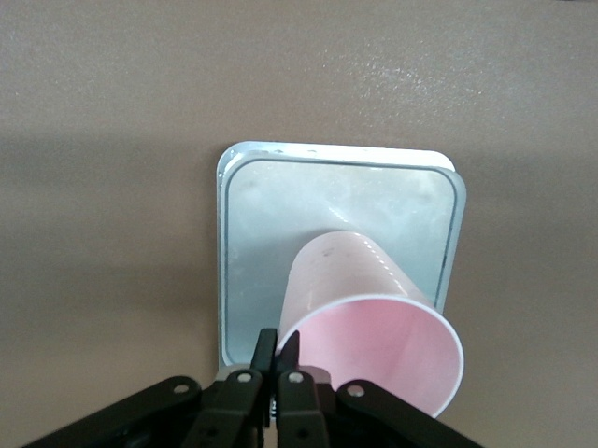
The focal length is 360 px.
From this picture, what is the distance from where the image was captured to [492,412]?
0.309 metres

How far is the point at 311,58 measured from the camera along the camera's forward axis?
214 millimetres

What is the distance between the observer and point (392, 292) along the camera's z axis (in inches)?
4.93

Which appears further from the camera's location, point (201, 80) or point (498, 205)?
point (498, 205)

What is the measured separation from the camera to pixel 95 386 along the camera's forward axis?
0.271m

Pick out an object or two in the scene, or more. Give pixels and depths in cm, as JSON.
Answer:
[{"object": "pink cup", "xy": [374, 323], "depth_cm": 19.3}]

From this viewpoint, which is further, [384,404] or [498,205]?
[498,205]

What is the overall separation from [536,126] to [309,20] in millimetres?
163

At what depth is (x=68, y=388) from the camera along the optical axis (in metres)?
0.270

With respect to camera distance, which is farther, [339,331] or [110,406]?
[339,331]

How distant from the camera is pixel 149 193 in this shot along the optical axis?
0.760 ft

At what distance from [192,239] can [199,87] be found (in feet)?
0.317

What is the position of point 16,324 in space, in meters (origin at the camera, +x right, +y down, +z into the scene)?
(-0.200, 0.067, 0.251)

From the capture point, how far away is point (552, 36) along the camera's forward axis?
222mm

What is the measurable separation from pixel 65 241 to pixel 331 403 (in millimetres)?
211

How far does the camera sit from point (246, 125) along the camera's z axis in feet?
0.732

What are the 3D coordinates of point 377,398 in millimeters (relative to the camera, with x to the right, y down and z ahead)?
(23, 51, 109)

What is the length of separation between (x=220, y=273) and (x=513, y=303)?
222mm
